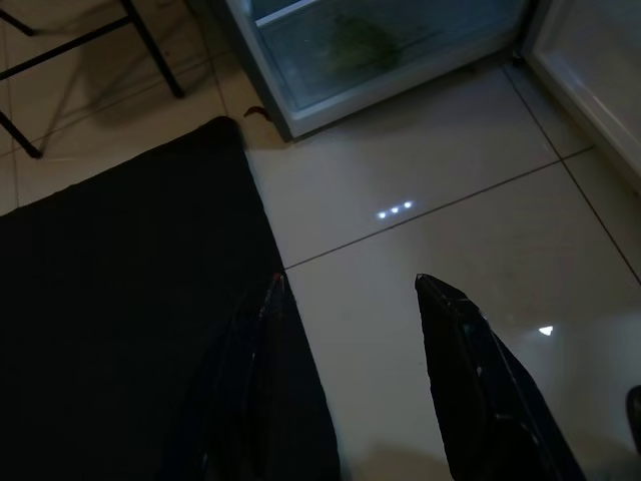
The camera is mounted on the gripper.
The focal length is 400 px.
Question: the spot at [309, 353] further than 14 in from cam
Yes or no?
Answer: Yes

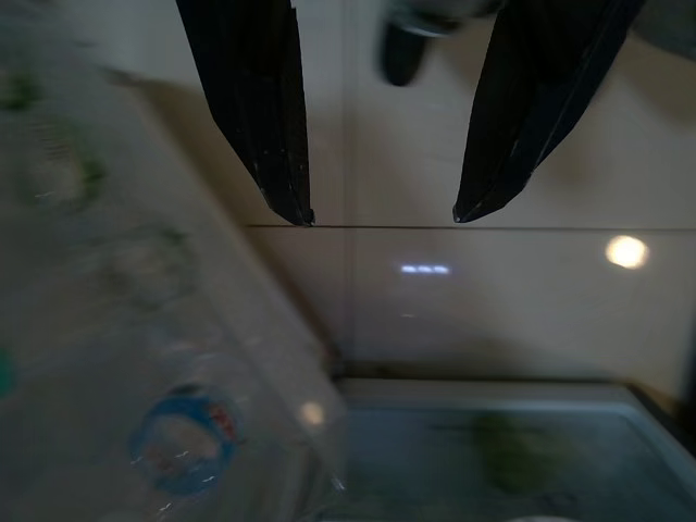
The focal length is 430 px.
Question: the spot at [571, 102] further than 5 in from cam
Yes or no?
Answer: No

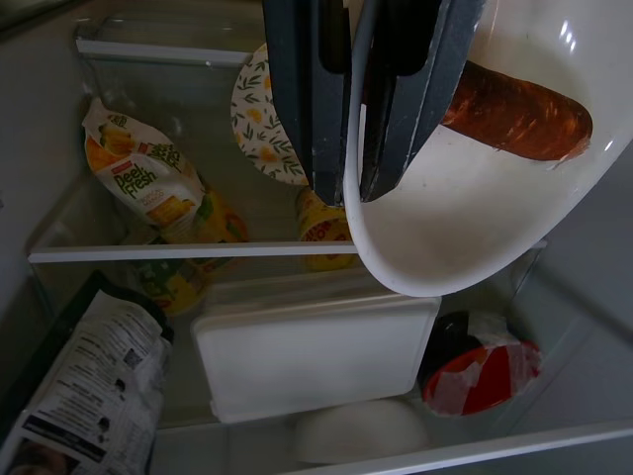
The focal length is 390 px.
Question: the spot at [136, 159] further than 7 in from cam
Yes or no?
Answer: Yes

